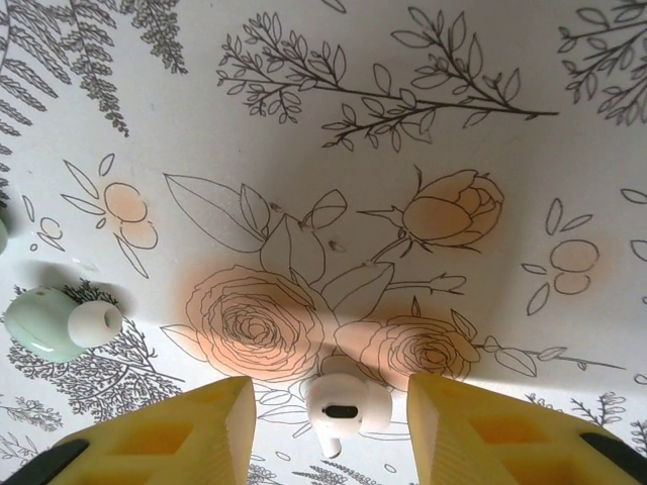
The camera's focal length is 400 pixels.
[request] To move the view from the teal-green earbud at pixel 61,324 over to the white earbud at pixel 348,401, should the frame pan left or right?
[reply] Right
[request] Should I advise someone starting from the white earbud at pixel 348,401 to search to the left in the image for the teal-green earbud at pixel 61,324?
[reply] Yes
